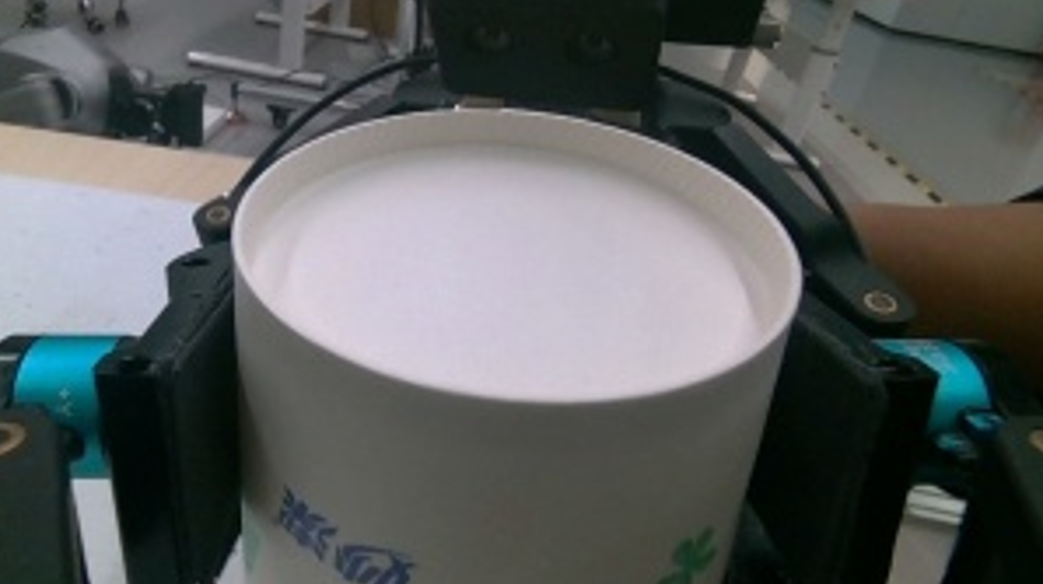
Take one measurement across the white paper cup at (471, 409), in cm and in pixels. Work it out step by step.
Real size: about 5.1 cm
Edge pixels: (246, 409), (764, 409)
Apparent size = 764 - 246 = 518 px
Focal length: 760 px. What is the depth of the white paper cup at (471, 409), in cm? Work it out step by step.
Depth = focal length * real size / apparent size = 760 * 5.1 / 518 = 7.5 cm
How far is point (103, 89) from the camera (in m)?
1.808
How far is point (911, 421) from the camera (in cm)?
7.4
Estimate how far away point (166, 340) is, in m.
0.079
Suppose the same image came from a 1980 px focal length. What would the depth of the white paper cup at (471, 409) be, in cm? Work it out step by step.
Depth = focal length * real size / apparent size = 1980 * 5.1 / 518 = 19.5 cm
